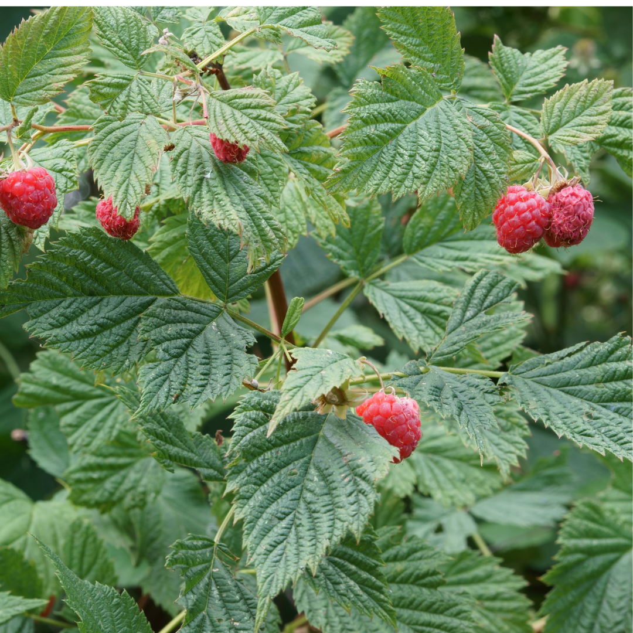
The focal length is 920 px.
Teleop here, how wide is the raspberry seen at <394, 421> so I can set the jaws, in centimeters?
1.9 centimeters
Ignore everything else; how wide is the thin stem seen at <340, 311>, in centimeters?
0.2 centimeters
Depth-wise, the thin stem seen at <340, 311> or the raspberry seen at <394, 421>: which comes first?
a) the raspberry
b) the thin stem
a
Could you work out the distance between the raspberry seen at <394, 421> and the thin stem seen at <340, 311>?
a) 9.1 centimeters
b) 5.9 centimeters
a
